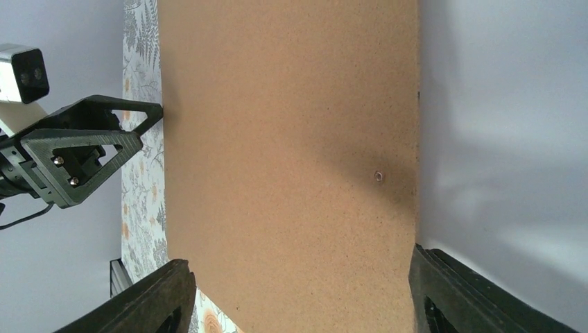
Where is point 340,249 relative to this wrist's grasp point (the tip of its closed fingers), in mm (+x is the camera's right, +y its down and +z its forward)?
(21, 7, 57)

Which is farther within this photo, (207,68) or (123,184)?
(123,184)

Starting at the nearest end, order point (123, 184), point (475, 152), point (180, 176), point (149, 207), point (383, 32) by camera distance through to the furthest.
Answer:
1. point (475, 152)
2. point (383, 32)
3. point (180, 176)
4. point (149, 207)
5. point (123, 184)

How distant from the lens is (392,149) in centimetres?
12.8

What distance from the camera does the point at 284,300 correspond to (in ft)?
0.623

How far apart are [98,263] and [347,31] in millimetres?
661

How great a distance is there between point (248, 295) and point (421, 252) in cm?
16.7

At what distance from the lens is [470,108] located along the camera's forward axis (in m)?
0.106

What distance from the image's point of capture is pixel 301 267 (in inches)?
6.93

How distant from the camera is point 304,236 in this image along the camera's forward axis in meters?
0.173

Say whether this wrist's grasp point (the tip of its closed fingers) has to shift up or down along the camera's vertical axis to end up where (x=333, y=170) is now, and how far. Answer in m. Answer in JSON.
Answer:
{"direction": "up", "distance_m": 0.033}

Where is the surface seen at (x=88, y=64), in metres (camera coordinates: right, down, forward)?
(-0.334, -0.168, 0.475)

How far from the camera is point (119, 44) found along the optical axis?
49.4 centimetres

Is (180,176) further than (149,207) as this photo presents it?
No

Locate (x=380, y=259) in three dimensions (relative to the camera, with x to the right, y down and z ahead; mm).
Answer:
(39, 41, 135)

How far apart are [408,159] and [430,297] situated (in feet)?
0.187

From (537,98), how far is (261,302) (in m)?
0.192

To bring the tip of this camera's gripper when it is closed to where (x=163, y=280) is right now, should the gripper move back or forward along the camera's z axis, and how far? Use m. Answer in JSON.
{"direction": "back", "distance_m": 0.021}

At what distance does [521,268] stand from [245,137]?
6.67 inches

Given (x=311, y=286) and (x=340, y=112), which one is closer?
(x=340, y=112)

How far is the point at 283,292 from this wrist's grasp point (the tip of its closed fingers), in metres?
0.105

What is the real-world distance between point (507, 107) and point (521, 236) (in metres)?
0.043

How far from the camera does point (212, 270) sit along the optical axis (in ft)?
0.872

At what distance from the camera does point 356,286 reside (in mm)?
146

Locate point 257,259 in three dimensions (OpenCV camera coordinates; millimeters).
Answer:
(-27, 64, 210)

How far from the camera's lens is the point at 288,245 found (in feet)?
0.603

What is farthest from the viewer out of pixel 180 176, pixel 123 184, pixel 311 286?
pixel 123 184
